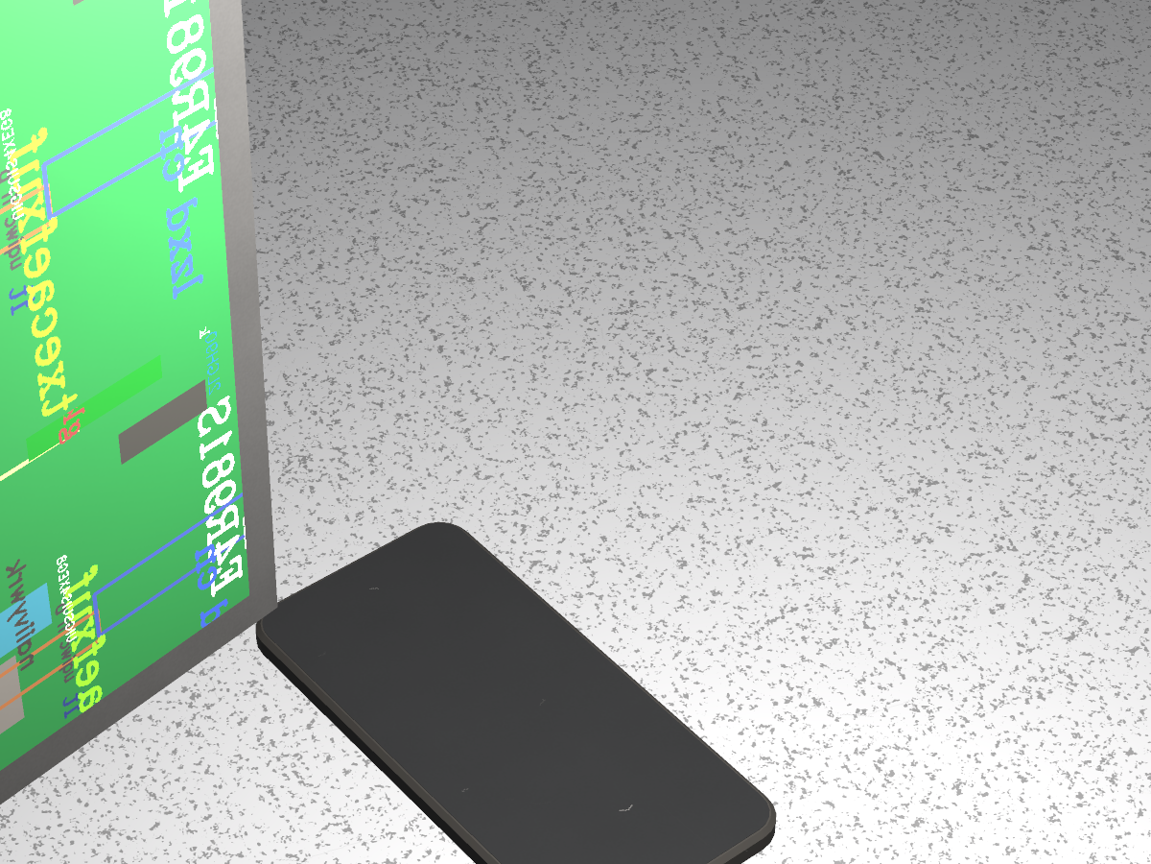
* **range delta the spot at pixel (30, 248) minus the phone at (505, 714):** -25.2 cm.
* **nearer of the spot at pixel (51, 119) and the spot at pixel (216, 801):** The spot at pixel (51, 119).
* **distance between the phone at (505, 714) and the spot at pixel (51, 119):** 31.1 cm.
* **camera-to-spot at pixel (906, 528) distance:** 91.7 cm.
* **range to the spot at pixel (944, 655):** 87.7 cm.
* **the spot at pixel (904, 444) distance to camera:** 94.6 cm.
